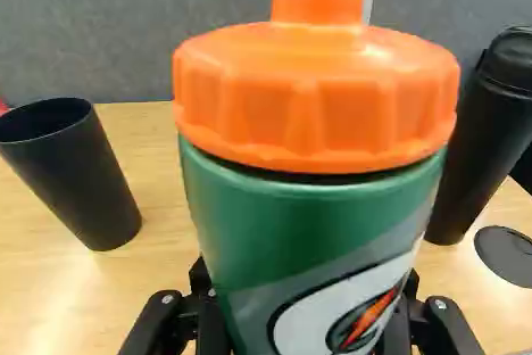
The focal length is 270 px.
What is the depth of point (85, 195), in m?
0.271
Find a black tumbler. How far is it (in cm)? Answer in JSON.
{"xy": [51, 141], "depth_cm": 22.6}
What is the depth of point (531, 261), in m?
0.340
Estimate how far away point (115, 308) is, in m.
0.283
